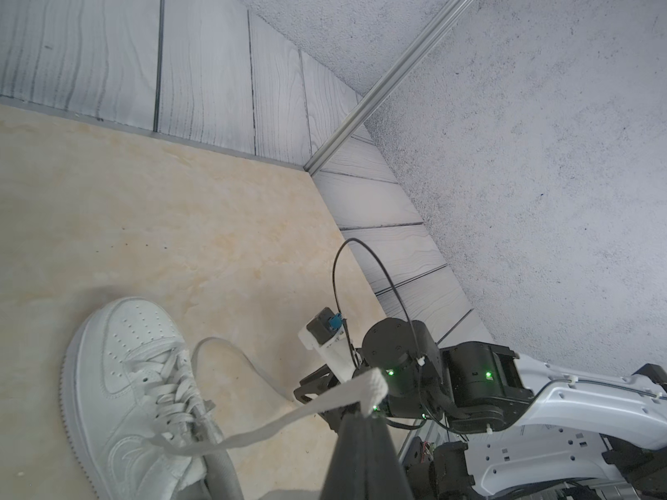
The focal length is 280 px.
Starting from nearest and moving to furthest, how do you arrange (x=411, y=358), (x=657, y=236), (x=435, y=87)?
1. (x=411, y=358)
2. (x=657, y=236)
3. (x=435, y=87)

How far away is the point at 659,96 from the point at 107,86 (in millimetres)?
950

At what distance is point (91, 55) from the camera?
41.2 centimetres

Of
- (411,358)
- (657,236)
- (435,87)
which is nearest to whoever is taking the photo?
(411,358)

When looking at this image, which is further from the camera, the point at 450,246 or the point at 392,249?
the point at 392,249

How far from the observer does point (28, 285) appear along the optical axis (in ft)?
1.022

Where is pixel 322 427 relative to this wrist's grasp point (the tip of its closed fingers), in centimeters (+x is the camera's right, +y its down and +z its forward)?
(-2.4, 22.3, 36.5)

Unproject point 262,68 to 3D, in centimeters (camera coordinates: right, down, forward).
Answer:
(-13.1, -32.5, 57.0)

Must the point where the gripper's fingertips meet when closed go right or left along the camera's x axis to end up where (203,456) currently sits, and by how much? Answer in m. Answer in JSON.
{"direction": "left", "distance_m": 0.124}

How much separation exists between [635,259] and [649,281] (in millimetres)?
49

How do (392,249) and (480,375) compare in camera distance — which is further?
(392,249)

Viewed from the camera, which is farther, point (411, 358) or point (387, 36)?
point (387, 36)

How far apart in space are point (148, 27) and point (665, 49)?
2.869ft

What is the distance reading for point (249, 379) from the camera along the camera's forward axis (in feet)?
1.362

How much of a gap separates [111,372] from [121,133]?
37.5 cm

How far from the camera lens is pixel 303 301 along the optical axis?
581 mm

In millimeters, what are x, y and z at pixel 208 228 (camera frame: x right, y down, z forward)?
(-213, -32, 509)

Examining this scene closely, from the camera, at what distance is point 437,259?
0.749m

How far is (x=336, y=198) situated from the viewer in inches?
34.01

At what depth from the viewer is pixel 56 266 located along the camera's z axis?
335mm

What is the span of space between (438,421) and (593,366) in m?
0.584

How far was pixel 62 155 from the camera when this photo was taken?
407 millimetres

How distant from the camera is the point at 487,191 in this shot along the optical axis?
0.681 metres

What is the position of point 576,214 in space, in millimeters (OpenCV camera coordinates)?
(544, -74, 584)

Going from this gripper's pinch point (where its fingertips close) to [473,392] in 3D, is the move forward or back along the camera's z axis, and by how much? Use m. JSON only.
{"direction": "forward", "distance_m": 0.164}

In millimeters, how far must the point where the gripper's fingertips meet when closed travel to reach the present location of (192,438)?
228

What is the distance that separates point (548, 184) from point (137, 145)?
2.697 ft
